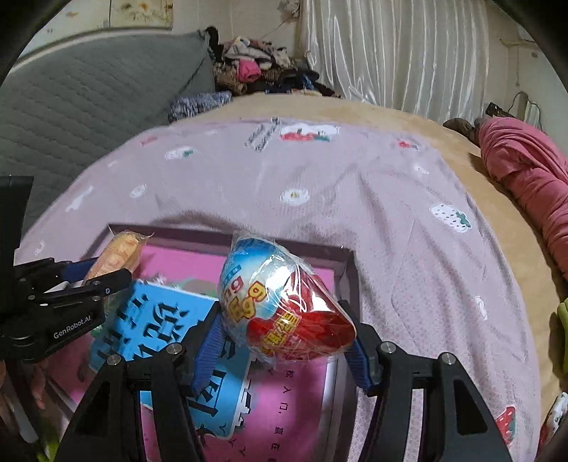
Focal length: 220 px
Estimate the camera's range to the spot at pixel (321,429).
109 millimeters
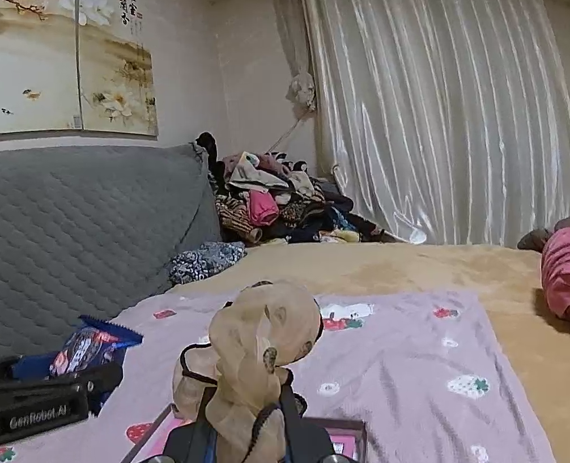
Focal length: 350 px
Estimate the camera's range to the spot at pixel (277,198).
1980 millimeters
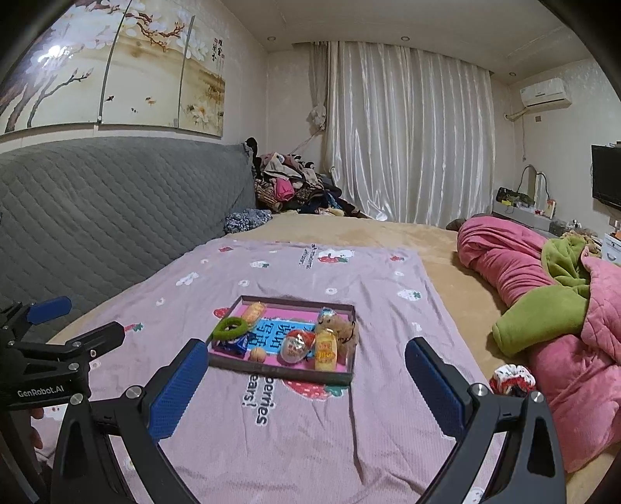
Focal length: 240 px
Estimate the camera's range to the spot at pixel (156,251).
862 millimeters
